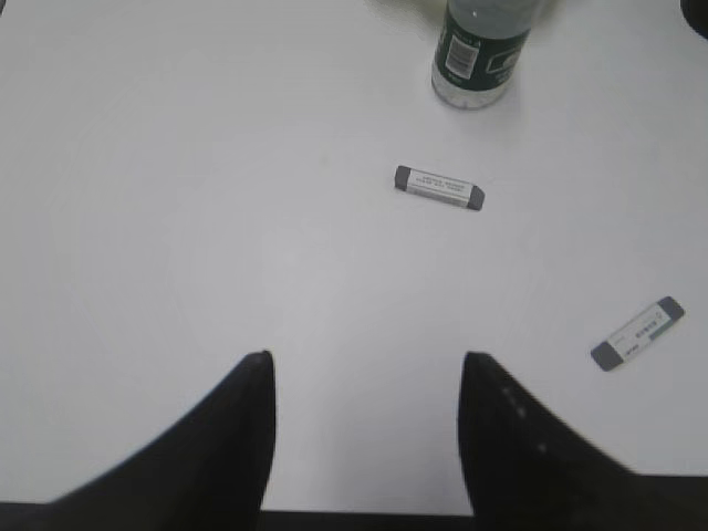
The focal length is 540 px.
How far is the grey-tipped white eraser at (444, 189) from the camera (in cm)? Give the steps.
Actual size ≈ 6.5 cm
Opposite edges: (395, 176), (484, 200)
Size in the image = √((484 − 395)² + (200 − 176)²) = 92 px
Distance from the camera = focal length × actual size / size in the image = 540 × 6.5 / 92 = 38.2 cm
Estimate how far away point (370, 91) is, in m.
0.424
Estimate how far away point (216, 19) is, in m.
0.450
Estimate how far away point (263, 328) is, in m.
0.353
